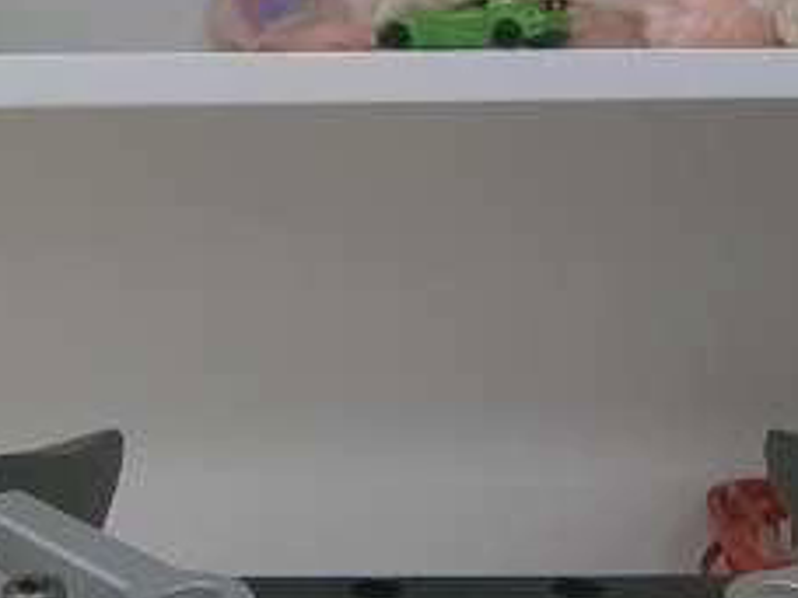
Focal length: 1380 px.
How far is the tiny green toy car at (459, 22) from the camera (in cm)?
57.6
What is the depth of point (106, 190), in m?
0.720
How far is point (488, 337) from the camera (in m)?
0.737
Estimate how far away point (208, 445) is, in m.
0.731
